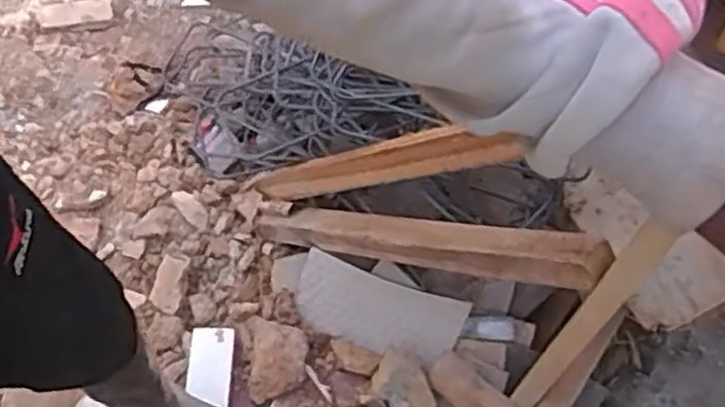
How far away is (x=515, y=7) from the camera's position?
273 mm

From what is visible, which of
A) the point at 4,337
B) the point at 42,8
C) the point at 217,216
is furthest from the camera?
the point at 42,8

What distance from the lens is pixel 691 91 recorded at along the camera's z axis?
275 mm

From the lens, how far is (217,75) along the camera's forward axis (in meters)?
1.589

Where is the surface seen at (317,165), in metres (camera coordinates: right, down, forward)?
(-0.077, -0.065, 1.287)

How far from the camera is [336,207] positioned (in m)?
1.346

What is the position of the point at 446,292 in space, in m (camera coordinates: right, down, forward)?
(0.144, 0.153, 1.303)

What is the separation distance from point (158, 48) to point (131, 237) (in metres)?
0.479

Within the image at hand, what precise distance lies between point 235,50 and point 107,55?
0.285 m

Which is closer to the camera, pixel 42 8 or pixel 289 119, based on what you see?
pixel 289 119

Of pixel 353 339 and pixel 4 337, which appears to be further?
pixel 353 339

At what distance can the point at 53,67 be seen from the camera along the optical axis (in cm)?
162.5

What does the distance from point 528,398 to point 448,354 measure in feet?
0.464

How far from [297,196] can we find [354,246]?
7.40 inches

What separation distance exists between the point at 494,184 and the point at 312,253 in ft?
1.115

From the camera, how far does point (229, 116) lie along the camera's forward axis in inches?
57.58

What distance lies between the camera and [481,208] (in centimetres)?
125.1

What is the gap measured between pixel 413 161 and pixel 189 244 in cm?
50.4

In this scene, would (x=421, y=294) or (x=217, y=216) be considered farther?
(x=217, y=216)

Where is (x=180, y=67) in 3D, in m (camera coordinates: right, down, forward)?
(-0.390, -0.292, 1.622)

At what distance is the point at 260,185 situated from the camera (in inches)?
56.61

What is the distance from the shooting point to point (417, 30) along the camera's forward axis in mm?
291

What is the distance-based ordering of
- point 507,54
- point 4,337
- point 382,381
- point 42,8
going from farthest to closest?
point 42,8 > point 382,381 > point 4,337 > point 507,54
